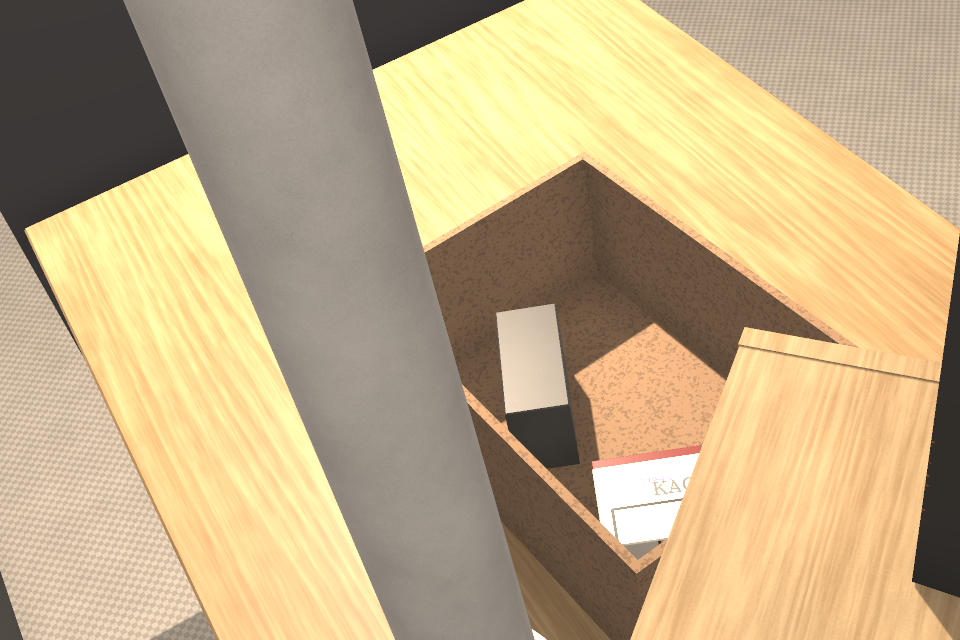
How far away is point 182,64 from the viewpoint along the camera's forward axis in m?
0.337

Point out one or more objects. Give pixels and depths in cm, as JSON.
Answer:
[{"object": "box", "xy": [537, 384], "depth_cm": 85.6}]

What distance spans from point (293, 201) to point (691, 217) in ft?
2.348

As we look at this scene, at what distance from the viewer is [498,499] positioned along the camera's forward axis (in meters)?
0.843

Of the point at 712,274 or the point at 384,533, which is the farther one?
the point at 712,274

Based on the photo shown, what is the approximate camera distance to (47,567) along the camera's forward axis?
1903 millimetres

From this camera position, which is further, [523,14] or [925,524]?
[523,14]

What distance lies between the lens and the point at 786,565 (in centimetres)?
40.5

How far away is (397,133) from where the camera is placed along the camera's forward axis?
1188 millimetres

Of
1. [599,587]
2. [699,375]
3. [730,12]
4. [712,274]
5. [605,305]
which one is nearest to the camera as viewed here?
[599,587]

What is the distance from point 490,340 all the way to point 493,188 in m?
0.185

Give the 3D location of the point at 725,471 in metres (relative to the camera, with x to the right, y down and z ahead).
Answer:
(0.083, 0.051, 0.433)

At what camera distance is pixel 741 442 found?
441 millimetres

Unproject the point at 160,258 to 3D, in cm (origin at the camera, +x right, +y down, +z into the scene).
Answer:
(-27.8, -5.4, 111.8)

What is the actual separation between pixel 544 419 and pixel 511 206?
16.1 centimetres

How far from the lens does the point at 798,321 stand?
2.608 feet

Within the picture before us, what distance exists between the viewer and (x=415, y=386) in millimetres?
431

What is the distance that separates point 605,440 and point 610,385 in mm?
51
